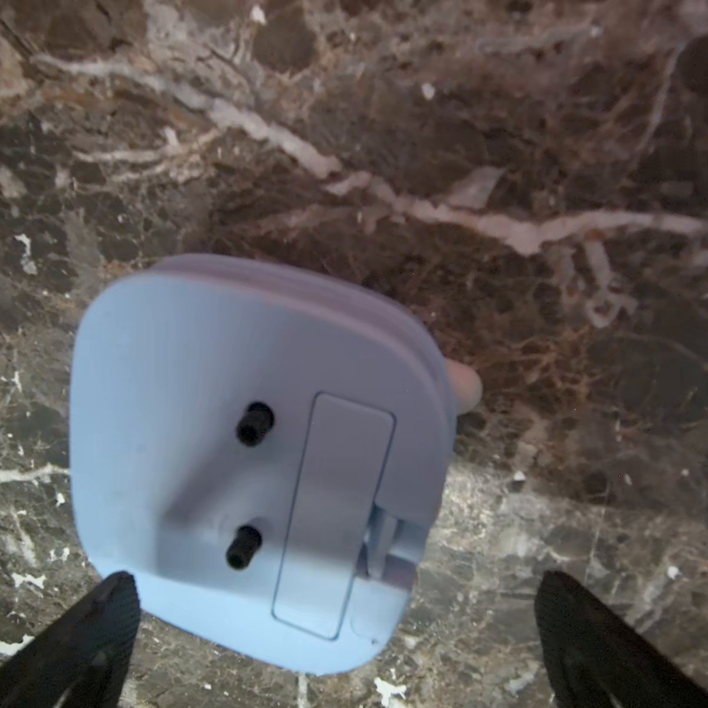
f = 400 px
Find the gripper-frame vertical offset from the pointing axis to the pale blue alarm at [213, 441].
Up: 3.4 cm
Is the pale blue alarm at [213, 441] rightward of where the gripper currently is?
No
